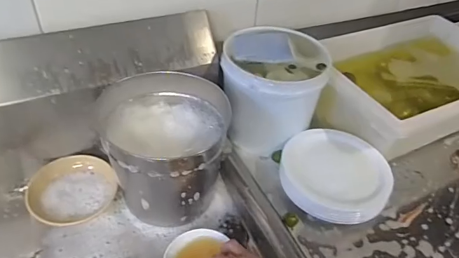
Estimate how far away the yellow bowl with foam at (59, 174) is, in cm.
66.3
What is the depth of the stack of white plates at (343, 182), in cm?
68.1
